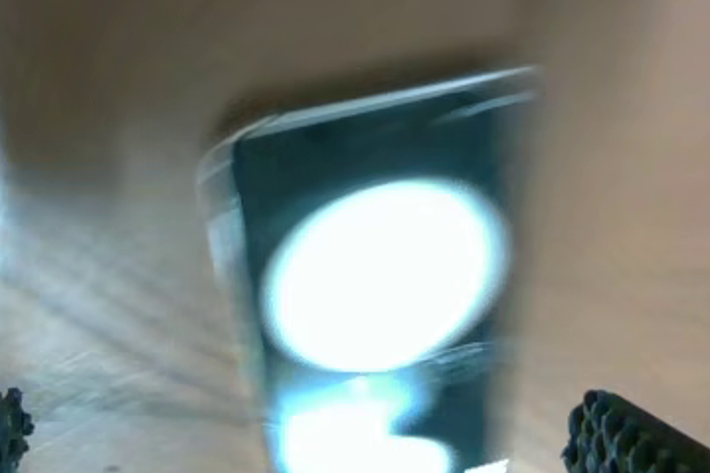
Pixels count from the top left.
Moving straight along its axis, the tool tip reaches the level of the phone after seven centimetres.
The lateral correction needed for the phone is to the right.
